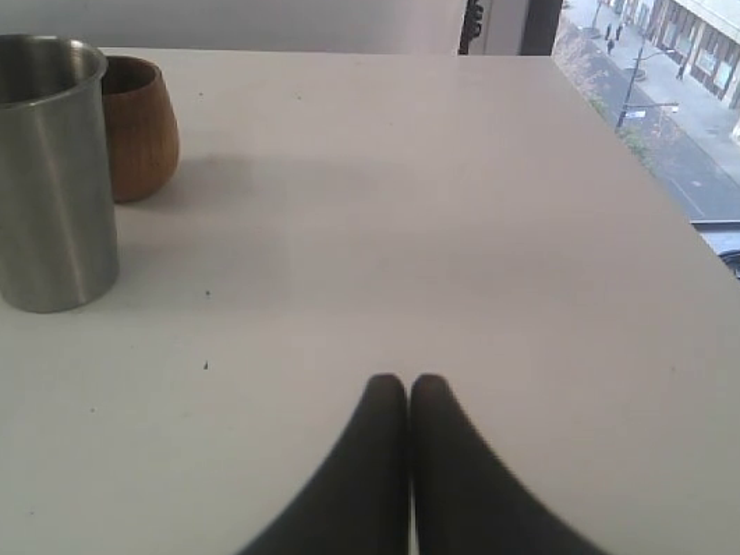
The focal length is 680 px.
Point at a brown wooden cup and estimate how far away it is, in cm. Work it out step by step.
Position in the image: (140, 120)
Opposite edges: (133, 58), (148, 194)
Span in the image = √((148 - 133)² + (194 - 58)²) = 137 px
Real span ≈ 9.3 cm
Depth = focal length · real span / span in the image = 680 · 9.3 / 137 = 46.2 cm
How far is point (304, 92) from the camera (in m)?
0.687
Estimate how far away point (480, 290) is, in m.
0.441
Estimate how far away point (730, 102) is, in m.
1.784
